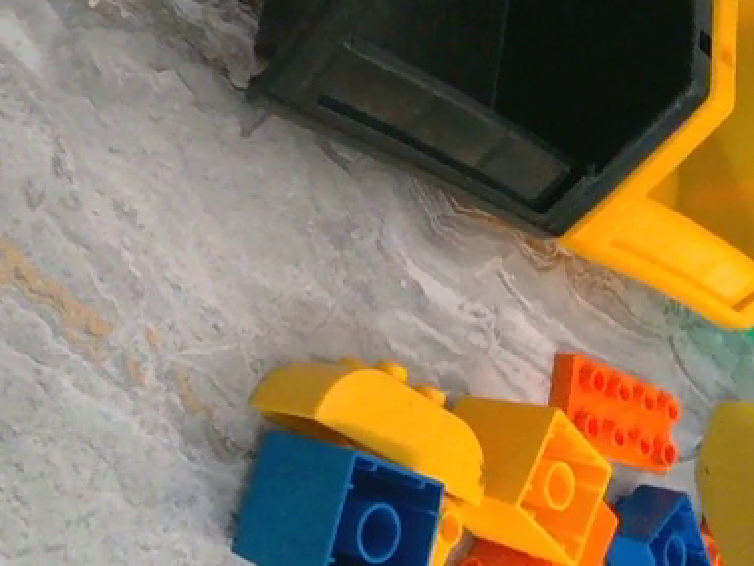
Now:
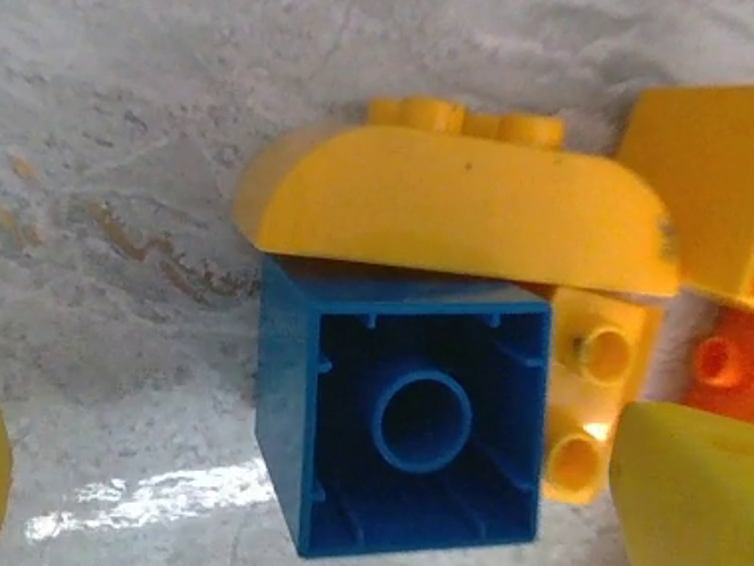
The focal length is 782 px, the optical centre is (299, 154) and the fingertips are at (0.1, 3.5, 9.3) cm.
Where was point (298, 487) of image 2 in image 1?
[318, 556]
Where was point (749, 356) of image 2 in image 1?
out of view
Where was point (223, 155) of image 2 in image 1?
[254, 366]
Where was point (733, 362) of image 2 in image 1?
out of view
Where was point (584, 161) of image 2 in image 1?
[455, 419]
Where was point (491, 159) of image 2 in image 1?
[419, 404]
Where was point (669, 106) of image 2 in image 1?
[479, 405]
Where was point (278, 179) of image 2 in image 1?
[332, 382]
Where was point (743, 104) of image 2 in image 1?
[518, 412]
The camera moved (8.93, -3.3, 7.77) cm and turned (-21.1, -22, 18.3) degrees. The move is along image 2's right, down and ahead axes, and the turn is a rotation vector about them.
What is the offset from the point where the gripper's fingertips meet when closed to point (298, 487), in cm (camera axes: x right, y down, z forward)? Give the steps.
Match in image 1: (318, 556)
Lens distortion: small
Corrected for the turn = (318, 556) rotated by (21.1, 22, -18.3) degrees = (700, 189)
Parallax in x = 700 - 298 = 402 px
Pixels from centre = 700 - 299 = 401 px
Depth = (focal length * move right - pixels from centre * move ahead) / parallax = (782 * 8.93 - 401 * 7.77) / 402 = (6983.26 - 3115.77) / 402 = 3867.49 / 402 = 9.6 cm
Right of the camera = (x - centre x) * depth / focal length = (298 - 299) * 9.6 / 782 = 0.0 cm
Down from the camera = (y - centre y) * depth / focal length = (487 - 154) * 9.6 / 782 = 4.1 cm
From the fingertips = (right, down, depth) - fingertips = (0.0, 4.1, 9.6) - (0.1, 3.5, 9.3) = (-0.1, 0.6, 0.3) cm
Between the fingers? yes
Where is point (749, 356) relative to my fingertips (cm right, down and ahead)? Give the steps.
Match in image 1: out of view, so can't triangulate
Depth ≈ 14.0 cm
Right of the camera ≈ 8.2 cm
Down from the camera ≈ 3.7 cm
From the fingertips = (right, down, depth) - fingertips = (8.2, 3.7, 14.0) - (0.1, 3.5, 9.3) = (8.1, 0.2, 4.7) cm
Between the fingers? no
